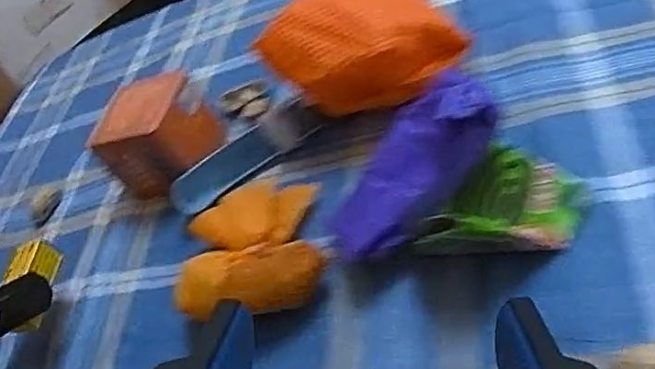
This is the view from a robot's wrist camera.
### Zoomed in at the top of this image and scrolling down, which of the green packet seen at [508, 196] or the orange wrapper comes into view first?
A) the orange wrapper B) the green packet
B) the green packet

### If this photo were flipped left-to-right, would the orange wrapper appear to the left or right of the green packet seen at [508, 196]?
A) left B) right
B) right

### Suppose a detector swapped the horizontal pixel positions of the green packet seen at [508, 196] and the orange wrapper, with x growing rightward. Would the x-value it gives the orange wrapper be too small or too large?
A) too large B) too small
A) too large

